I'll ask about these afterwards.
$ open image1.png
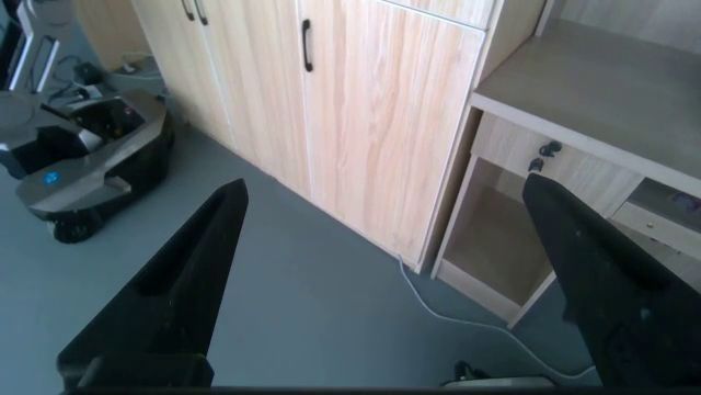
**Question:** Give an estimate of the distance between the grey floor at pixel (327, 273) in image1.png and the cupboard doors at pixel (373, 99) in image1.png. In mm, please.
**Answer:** It comes to 523 mm.

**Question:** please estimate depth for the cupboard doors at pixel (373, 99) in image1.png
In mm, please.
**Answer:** About 761 mm from the camera.

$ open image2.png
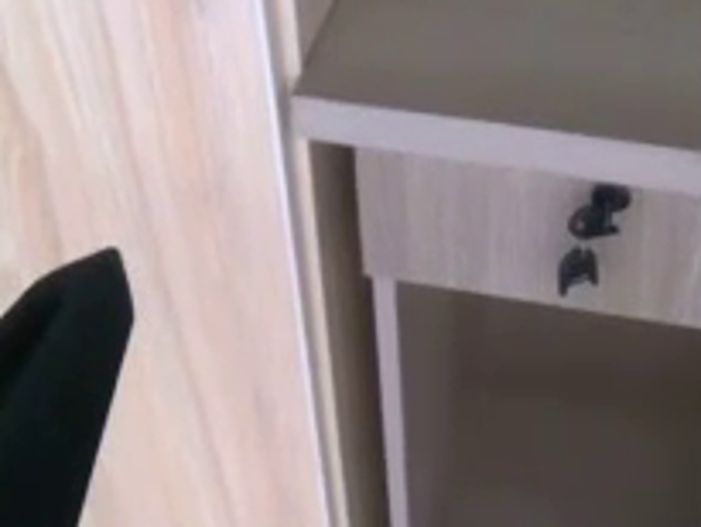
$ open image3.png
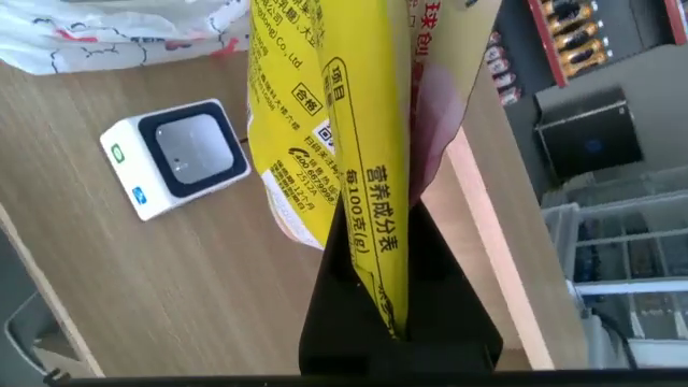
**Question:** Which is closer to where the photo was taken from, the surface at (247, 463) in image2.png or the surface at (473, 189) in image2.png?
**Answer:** The surface at (473, 189) in image2.png is nearer the lens.

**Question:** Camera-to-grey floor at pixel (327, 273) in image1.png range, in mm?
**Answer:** About 1050 mm.

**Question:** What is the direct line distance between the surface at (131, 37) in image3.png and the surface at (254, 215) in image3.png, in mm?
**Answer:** Somewhere around 235 mm.

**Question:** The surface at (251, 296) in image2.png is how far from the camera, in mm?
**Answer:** I'd say 654 mm.

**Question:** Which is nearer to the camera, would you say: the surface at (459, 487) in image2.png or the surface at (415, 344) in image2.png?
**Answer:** The surface at (415, 344) in image2.png is in front.

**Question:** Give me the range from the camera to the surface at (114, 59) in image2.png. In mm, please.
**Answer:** Depth: 561 mm.

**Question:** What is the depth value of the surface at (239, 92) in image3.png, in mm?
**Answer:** 455 mm, roughly.

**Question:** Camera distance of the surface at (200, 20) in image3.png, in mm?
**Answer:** 420 mm.

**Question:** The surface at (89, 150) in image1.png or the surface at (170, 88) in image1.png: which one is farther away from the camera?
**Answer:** That's the surface at (170, 88) in image1.png.

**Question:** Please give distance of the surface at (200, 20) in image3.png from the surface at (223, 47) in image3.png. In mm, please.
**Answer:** Roughly 39 mm.

